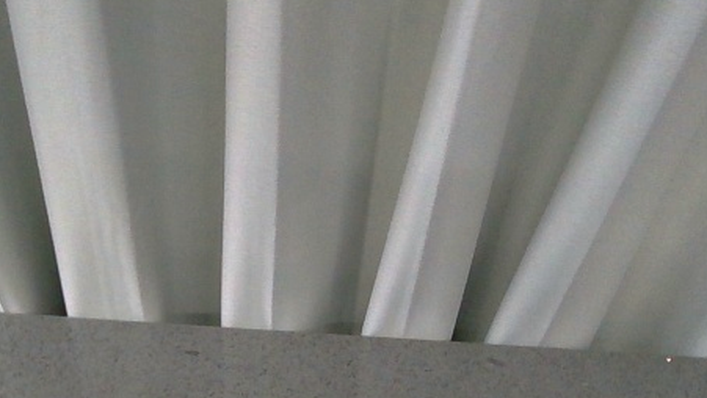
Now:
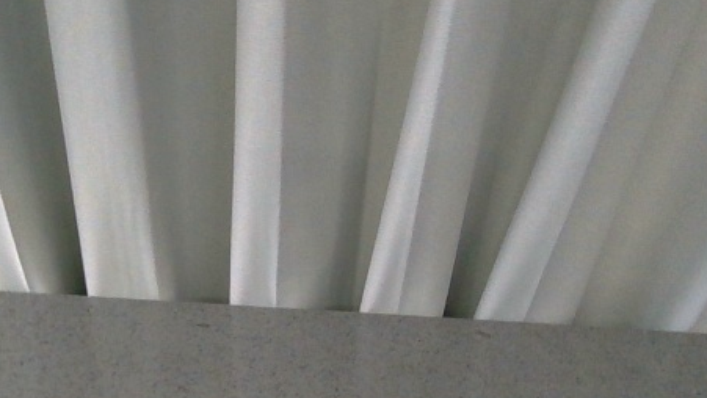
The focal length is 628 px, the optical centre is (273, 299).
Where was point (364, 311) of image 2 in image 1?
[367, 334]
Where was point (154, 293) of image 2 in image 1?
[139, 315]
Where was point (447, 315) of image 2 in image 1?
[456, 341]
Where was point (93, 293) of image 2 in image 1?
[73, 314]
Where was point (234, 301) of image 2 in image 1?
[226, 324]
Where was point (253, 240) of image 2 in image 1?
[245, 261]
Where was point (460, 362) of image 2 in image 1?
[470, 397]
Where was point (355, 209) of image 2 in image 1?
[357, 226]
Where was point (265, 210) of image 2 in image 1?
[259, 230]
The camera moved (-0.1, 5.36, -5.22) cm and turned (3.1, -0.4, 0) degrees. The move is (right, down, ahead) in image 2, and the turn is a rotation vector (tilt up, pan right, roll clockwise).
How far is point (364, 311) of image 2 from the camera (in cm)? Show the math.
Match in image 1: (367, 334)
Lens distortion: small
Without the rotation = (367, 334) rotated by (-3.1, 0.4, 0) degrees = (372, 368)
Parallax in y = 368 - 311 = 57 px
Pixels from centre = 368 - 299 = 69 px
Depth = (focal length * move down - pixels from centre * move ahead) / parallax = (628 * 5.36 - 69 * (-5.22)) / 57 = (3366.08 - (-360.18)) / 57 = 3726.26 / 57 = 65.4 cm
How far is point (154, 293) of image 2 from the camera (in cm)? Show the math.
Match in image 1: (139, 315)
Lens distortion: small
Without the rotation = (139, 315) rotated by (-3.1, 0.4, 0) degrees = (143, 349)
Parallax in y = 349 - 293 = 56 px
Pixels from centre = 349 - 299 = 50 px
Depth = (focal length * move down - pixels from centre * move ahead) / parallax = (628 * 5.36 - 50 * (-5.22)) / 56 = (3366.08 - (-261)) / 56 = 3627.08 / 56 = 64.8 cm
